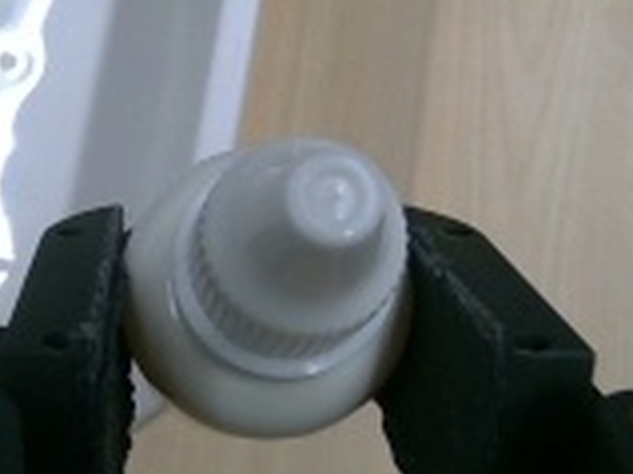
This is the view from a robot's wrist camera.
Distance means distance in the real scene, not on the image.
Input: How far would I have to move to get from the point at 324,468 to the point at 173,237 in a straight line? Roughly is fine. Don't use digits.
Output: twenty-one centimetres
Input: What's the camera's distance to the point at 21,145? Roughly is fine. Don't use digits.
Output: twenty-nine centimetres
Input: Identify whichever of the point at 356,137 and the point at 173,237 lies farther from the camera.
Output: the point at 356,137
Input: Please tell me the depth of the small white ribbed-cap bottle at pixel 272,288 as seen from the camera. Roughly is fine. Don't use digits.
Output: eight centimetres
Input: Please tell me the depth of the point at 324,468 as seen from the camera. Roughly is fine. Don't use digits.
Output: twenty-eight centimetres
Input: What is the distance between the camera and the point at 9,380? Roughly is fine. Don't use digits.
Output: seven centimetres
